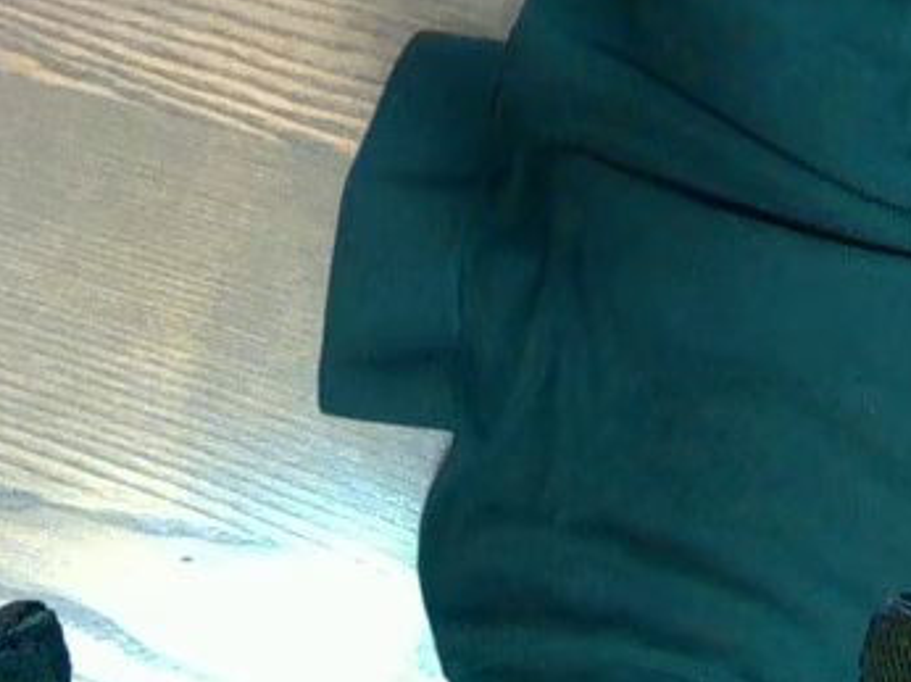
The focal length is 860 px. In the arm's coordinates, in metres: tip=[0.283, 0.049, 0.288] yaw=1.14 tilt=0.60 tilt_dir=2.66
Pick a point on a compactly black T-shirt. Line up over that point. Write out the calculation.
Compactly black T-shirt: pixel (820, 262)
Where the gripper would land: (441, 507)
Offset right in the picture ≈ 0.178 m
Offset up in the picture ≈ 0.116 m
Picture right, in the arm's axes = (cos(yaw), sin(yaw)) = (cos(1.14), sin(1.14)) = (0.418, 0.909)
Picture up, in the arm's axes = (-sin(yaw), cos(yaw)) = (-0.909, 0.418)
Move = offset right × picture right + offset up × picture up = 0.178 × (0.418, 0.909) + 0.116 × (-0.909, 0.418) = (-0.031, 0.210) m
New position = tip + move = (0.283, 0.049) + (-0.031, 0.210) = (0.252, 0.259) m
Distance to move = √((-0.031)² + 0.210²) = 0.212 m
Lined up to begin with (within 0.02 m)? 0.212 ≥ 0.02, so no
